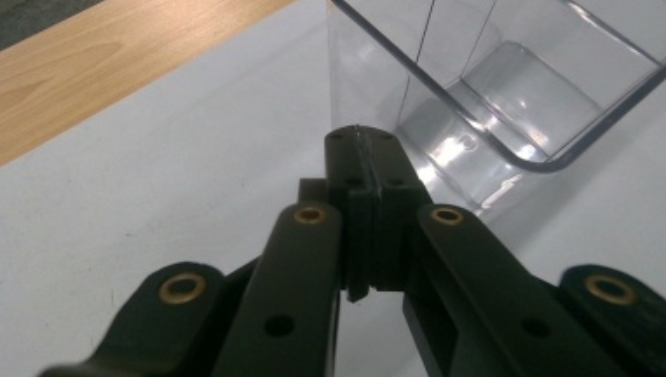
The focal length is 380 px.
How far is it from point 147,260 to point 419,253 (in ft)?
0.420

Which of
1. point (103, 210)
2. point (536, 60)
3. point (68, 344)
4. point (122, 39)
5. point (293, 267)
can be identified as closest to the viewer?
point (293, 267)

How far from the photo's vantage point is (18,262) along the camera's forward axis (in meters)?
0.161

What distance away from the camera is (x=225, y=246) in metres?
0.162

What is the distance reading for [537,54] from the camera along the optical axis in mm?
198

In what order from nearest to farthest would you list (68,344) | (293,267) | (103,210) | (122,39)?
(293,267) < (68,344) < (103,210) < (122,39)

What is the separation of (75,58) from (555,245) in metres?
0.280

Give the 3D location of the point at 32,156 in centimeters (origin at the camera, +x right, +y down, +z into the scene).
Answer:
(-14.6, -1.6, 18.2)

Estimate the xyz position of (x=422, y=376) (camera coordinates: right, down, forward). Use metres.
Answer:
(0.034, 0.071, 0.141)

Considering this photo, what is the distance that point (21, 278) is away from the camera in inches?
6.24

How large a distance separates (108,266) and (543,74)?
0.225 metres

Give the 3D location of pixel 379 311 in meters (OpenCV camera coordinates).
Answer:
(0.018, 0.049, 0.151)

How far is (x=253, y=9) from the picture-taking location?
0.242 m

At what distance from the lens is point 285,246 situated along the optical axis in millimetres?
72

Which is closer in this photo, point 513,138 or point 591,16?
point 513,138

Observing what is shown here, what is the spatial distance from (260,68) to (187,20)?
0.081m

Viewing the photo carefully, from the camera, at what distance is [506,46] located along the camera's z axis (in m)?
0.200

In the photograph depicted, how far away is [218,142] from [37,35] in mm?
160

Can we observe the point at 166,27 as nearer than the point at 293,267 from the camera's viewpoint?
No

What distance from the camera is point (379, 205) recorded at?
0.088 metres

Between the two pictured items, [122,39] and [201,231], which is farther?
[122,39]

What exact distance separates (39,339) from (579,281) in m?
0.186

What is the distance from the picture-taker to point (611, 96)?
0.187 m
